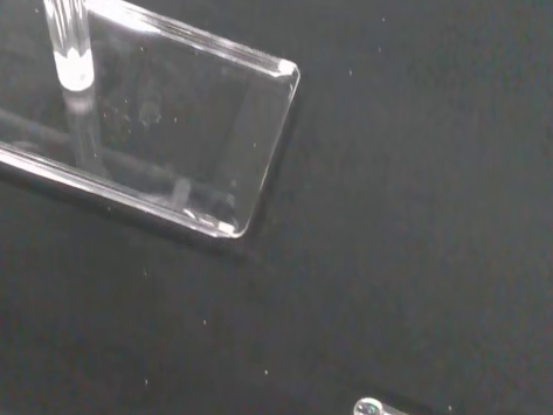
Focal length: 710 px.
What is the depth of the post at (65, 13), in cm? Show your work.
True span ≈ 1.6 cm
Endpoints: (46, 16), (87, 11)
Apparent span = sqrt((87 - 46)^2 + (16 - 11)^2) = 41 px
Distance from the camera = focal length * true span / apparent span = 710 * 1.6 / 41 = 27.7 cm
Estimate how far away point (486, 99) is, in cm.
37.3
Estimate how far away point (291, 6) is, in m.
0.379
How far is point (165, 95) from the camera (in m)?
0.346
